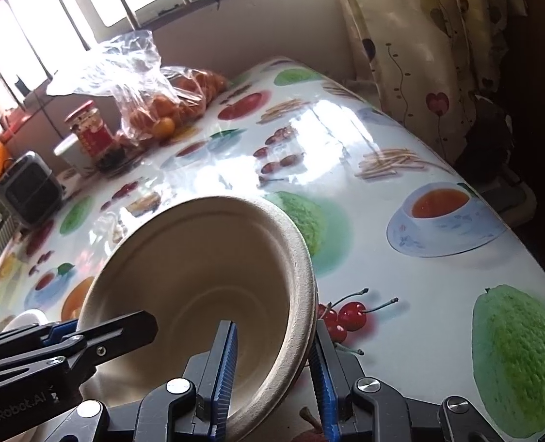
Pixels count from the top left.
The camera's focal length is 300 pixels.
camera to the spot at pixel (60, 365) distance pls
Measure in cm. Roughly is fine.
8 cm.

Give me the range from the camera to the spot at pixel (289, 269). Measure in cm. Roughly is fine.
The depth is 12 cm.

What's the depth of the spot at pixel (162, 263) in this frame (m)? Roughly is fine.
Estimated at 0.17 m.

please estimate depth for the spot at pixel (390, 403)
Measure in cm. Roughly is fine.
Somewhere near 6 cm.

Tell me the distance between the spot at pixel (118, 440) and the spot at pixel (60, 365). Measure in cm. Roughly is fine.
Close to 4 cm.

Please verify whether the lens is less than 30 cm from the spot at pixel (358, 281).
yes

